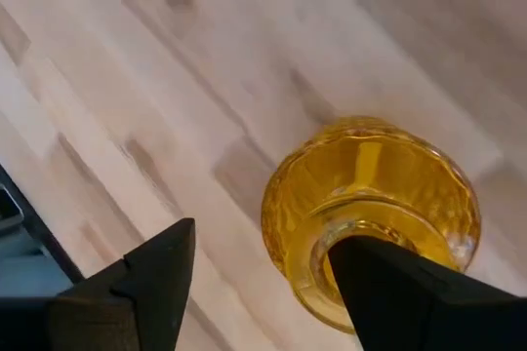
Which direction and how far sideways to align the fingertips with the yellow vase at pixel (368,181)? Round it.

right by 3 cm

